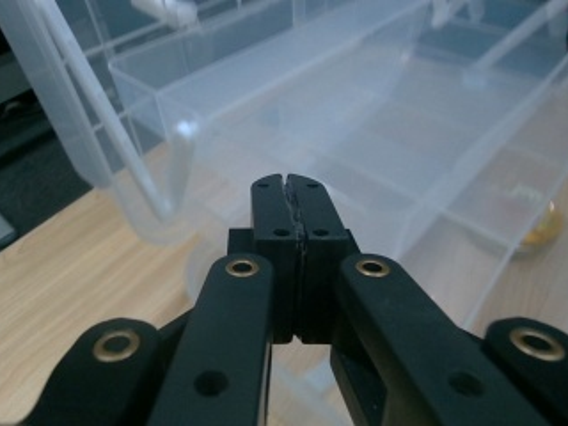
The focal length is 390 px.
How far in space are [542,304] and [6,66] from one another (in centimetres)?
166.7

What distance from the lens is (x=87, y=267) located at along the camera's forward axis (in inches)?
13.46

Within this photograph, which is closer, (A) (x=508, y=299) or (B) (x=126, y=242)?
(A) (x=508, y=299)

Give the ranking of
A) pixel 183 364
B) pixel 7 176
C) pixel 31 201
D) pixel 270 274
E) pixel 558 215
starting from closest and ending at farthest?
pixel 183 364
pixel 270 274
pixel 558 215
pixel 31 201
pixel 7 176

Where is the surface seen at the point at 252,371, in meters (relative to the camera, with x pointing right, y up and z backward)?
(-0.004, -0.022, -0.052)

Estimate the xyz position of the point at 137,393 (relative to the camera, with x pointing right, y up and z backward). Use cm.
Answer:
(-2.0, -2.5, -5.1)

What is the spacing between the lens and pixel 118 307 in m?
0.312

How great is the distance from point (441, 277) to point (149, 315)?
243 millimetres

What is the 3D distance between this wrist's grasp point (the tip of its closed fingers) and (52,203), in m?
1.471

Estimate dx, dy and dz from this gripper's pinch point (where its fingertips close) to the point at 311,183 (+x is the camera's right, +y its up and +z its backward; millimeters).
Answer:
(6, 11, -10)

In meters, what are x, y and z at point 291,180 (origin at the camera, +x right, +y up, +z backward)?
(0.002, 0.011, -0.126)

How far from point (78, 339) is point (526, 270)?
367mm

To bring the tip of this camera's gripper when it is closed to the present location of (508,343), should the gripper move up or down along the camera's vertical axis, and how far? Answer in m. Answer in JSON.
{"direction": "down", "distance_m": 0.018}

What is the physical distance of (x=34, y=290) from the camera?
32.4 cm

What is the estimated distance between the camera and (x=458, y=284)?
1.068ft

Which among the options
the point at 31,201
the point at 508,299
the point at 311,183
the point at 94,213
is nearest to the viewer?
the point at 311,183

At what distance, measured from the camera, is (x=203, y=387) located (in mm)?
51

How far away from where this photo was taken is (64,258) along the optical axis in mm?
349

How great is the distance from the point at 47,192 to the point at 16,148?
37.2 centimetres

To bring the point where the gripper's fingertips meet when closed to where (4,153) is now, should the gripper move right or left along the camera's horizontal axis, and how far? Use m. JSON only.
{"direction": "left", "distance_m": 1.170}

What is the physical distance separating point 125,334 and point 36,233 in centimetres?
38.3

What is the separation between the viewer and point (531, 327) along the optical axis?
64 mm

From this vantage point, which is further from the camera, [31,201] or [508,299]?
[31,201]

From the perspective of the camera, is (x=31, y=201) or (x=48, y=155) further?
(x=48, y=155)

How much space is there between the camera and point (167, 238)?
36.5cm

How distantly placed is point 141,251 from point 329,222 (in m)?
0.301

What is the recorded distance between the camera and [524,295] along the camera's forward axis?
0.321m
